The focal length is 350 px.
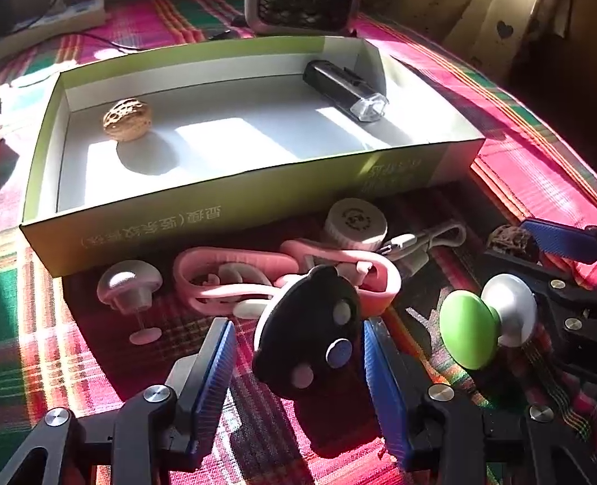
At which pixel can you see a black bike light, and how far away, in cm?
(345,90), 22.2 cm

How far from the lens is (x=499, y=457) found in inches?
2.41

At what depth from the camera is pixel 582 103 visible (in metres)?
0.635

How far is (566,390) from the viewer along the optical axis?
125 millimetres

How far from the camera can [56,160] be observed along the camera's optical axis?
0.511 feet

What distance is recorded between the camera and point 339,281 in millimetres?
114

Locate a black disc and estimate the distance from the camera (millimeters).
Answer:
(306, 334), 105 millimeters

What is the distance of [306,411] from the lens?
11.3cm

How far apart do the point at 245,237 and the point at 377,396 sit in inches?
3.60

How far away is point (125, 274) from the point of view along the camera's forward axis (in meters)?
0.109

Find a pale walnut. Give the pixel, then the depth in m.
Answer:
(128, 119), 0.165 m

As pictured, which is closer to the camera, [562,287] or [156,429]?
[156,429]

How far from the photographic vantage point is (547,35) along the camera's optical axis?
2.144ft

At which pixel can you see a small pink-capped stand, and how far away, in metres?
(128, 292), 0.111 metres

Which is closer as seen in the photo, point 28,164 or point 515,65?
point 28,164

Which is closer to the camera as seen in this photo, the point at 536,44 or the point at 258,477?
the point at 258,477

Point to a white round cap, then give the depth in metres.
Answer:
(357, 224), 0.147 metres

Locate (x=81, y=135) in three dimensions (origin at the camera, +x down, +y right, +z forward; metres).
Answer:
(-0.068, -0.138, 0.182)

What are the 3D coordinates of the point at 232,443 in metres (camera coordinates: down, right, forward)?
(0.068, -0.022, 0.103)

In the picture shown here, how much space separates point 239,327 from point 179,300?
0.027 meters

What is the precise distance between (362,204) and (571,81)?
0.951m

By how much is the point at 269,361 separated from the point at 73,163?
0.159 metres
